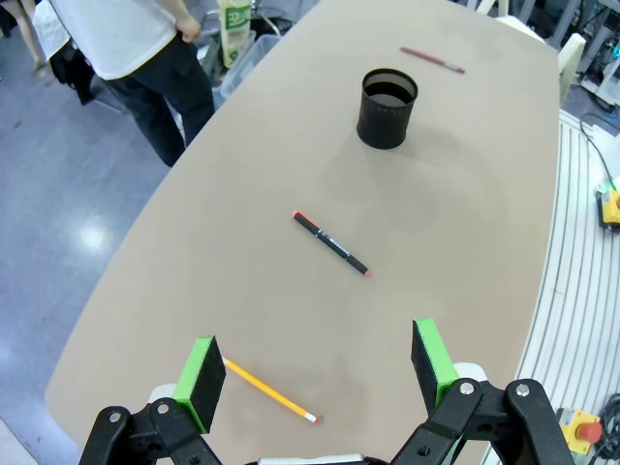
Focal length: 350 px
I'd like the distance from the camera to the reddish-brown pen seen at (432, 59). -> Depth: 62.2 centimetres.
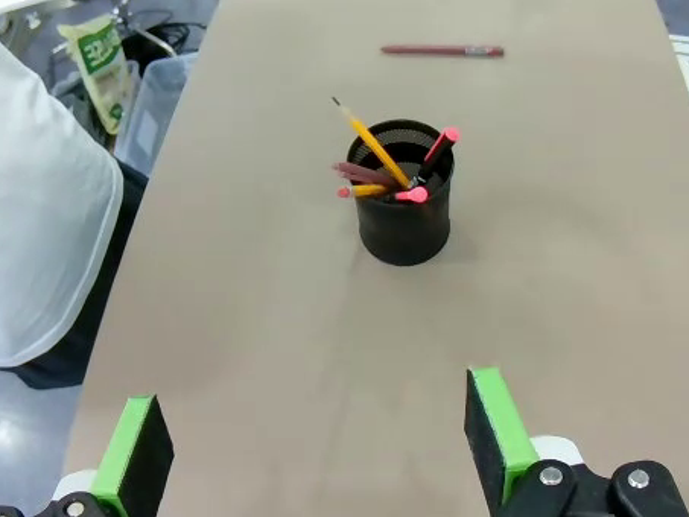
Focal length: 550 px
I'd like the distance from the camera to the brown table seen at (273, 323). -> Depth: 47.8 centimetres.
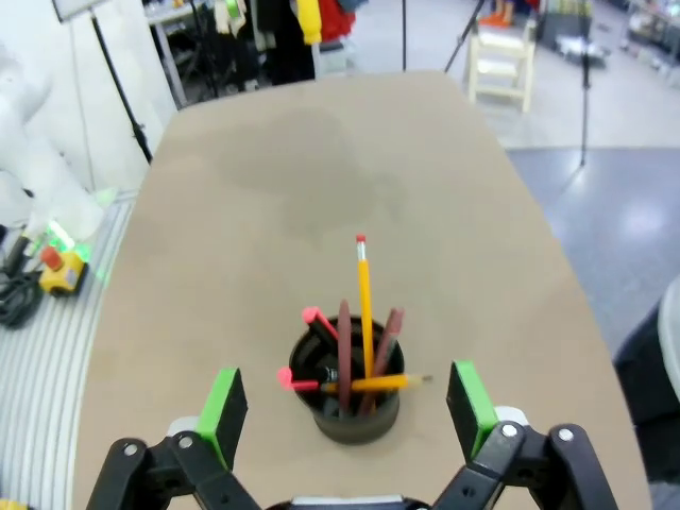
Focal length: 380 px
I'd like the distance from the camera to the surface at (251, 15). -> Depth: 139.6 centimetres.
